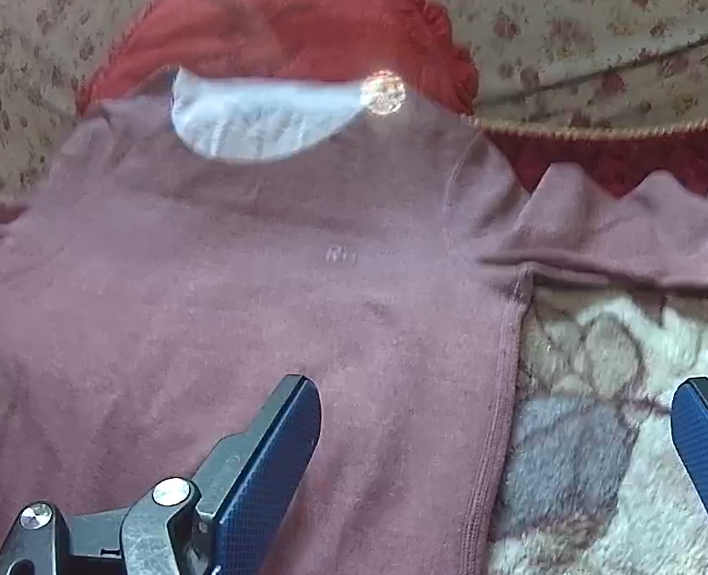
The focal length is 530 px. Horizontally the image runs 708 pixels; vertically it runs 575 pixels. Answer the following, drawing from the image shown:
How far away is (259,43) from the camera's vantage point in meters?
0.41

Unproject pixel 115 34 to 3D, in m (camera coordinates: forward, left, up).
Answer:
(0.556, 0.318, 0.297)

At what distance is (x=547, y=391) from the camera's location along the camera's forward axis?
8.51 inches

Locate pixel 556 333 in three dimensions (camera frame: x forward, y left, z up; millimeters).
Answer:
(243, -98, -24)

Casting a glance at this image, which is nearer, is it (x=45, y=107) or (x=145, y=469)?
(x=145, y=469)

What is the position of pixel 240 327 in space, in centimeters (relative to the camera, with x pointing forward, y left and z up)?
(27.0, 6.0, -2.1)

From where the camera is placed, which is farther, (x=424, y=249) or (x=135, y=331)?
(x=424, y=249)

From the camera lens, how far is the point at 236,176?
36.2 cm

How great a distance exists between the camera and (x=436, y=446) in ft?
0.65

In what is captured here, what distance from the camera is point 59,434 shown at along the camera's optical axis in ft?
0.72

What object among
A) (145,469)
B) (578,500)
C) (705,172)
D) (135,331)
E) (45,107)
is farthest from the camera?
(45,107)

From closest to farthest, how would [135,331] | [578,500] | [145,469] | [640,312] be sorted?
[578,500] < [145,469] < [640,312] < [135,331]

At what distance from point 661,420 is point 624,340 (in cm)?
5.2

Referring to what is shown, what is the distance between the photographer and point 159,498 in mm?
77

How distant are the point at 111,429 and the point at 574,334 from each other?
0.741ft

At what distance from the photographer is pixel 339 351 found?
248mm

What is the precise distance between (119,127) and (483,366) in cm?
35.5

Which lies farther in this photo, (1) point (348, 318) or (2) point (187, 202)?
(2) point (187, 202)

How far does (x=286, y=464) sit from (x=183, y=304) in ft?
0.69

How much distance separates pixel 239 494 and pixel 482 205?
0.29 metres

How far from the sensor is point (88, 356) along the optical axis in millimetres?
257

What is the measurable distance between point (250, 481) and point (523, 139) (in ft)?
1.24

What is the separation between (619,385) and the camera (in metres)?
0.21
